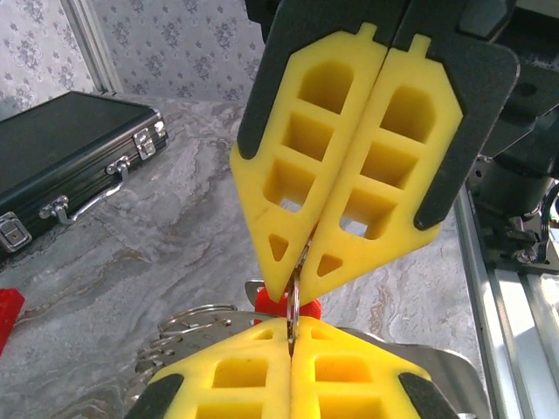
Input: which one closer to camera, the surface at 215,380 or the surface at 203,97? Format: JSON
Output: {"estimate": "surface at 215,380"}
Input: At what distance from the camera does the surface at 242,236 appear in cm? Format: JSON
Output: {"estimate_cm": 39.3}
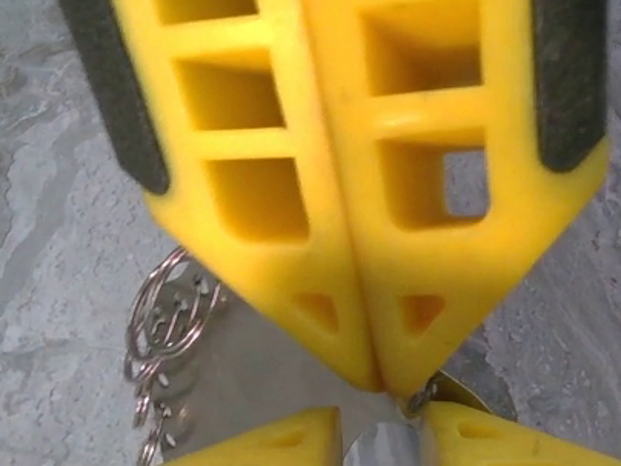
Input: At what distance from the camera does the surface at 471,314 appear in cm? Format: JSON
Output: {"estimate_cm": 6.2}
